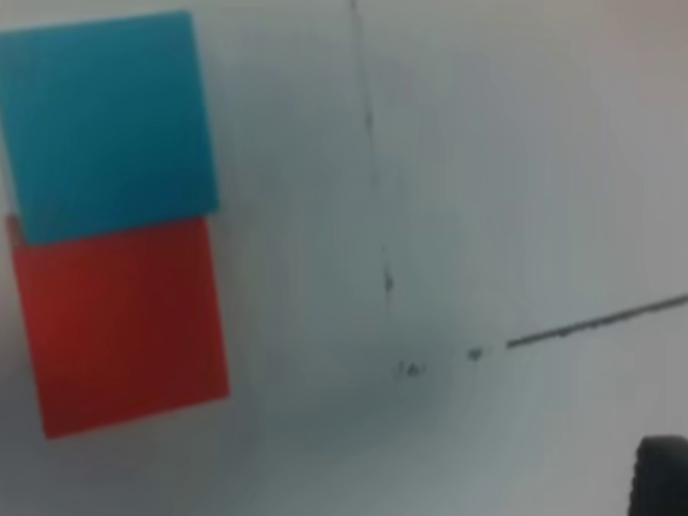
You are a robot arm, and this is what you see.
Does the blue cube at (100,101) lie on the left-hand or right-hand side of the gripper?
left
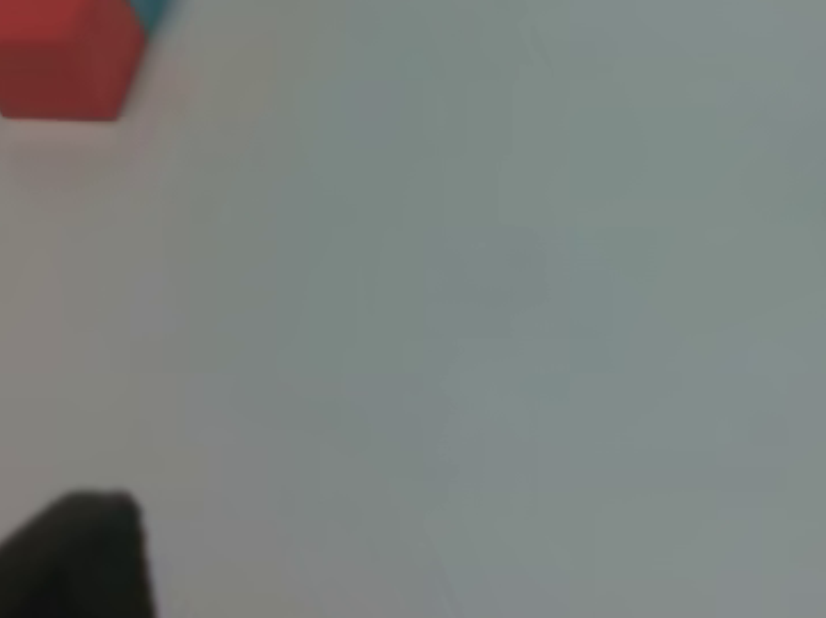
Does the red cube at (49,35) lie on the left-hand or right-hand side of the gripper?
left
